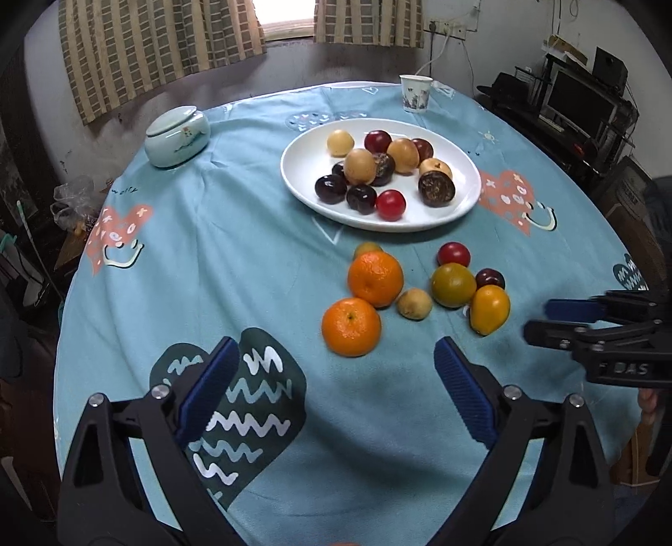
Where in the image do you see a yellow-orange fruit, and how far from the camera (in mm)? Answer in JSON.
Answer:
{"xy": [489, 309], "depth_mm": 178}

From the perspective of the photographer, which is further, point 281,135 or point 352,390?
point 281,135

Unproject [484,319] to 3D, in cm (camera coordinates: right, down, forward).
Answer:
(11.9, 4.2, 18.0)

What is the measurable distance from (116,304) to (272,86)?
106.3 centimetres

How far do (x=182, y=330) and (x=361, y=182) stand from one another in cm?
23.5

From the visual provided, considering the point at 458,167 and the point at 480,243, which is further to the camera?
the point at 458,167

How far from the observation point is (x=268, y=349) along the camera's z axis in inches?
7.10

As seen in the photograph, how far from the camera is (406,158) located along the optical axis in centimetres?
29.5

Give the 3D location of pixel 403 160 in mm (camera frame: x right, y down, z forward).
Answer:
(84, -133, 297)

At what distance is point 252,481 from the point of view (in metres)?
0.130

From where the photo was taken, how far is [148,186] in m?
0.338

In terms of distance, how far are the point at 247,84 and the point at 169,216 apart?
91.1 centimetres

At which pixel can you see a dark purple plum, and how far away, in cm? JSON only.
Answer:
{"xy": [489, 278], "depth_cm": 20.7}

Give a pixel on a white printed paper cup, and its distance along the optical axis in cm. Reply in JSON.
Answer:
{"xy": [416, 93], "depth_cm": 43.5}

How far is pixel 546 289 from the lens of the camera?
219mm

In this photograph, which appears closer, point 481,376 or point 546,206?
point 481,376

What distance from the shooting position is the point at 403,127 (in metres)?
0.363

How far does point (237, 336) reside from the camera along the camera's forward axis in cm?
20.0

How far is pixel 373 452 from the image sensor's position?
0.145 meters

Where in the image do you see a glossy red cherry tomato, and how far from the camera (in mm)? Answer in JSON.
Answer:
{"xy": [391, 205], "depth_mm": 251}

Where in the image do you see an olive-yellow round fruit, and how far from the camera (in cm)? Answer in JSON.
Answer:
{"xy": [454, 284], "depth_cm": 19.5}

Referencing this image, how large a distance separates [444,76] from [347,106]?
3.040ft

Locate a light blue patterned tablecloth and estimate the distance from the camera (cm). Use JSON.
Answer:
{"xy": [261, 261], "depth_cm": 24.8}
